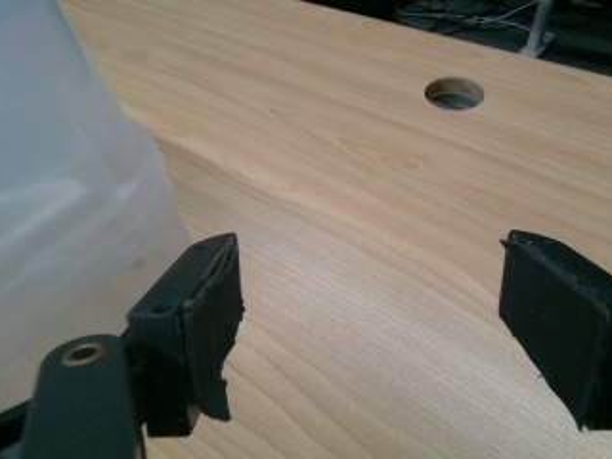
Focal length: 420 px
Question: How much distance separates the camera from the spot at column 169, row 396? Spell it out.
Answer: Seven centimetres.

Question: How much distance separates the camera from the spot at column 582, row 373? Spell it out.
Answer: Seven centimetres.

Question: How much distance separates the camera from the spot at column 599, row 282? Spell it out.
Answer: Seven centimetres.

Question: How much distance separates the camera from the spot at column 375, row 306? Spell it out.
Answer: Twenty-three centimetres.

Question: How much distance separates the camera from the spot at column 377, row 174? Spell it out.
Answer: Thirty centimetres.

Question: How much distance separates the camera from the spot at column 150, row 132? Spell it out.
Answer: Thirty-seven centimetres.

Question: Report the depth value at the spot at column 178, row 20. Spell it out.
Answer: Fifty centimetres.

